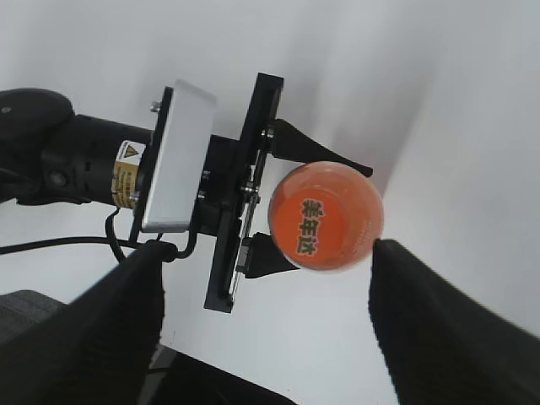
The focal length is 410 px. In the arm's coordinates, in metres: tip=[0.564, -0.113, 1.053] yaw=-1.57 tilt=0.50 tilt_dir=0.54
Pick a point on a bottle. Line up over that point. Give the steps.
Bottle: at (325, 210)
Going straight down, the gripper lands at: (297, 249)
Error right in the picture ≈ 0.011 m
Error up in the picture ≈ 0.016 m
Picture right, in the arm's axes = (cos(yaw), sin(yaw)) = (cos(-1.57), sin(-1.57)) = (0.001, -1.000)
Picture up, in the arm's axes = (-sin(yaw), cos(yaw)) = (1.000, 0.001)
Move = error right × picture right + error up × picture up = 0.011 × (0.001, -1.000) + 0.016 × (1.000, 0.001) = (0.016, -0.011) m
Goal = tip + move = (0.564, -0.113) + (0.016, -0.011) = (0.580, -0.124) m
Length of the move = √(0.016² + (-0.011)²) = 0.019 m
Lined up before the move (within 0.02 m)? 0.019 < 0.02, so yes
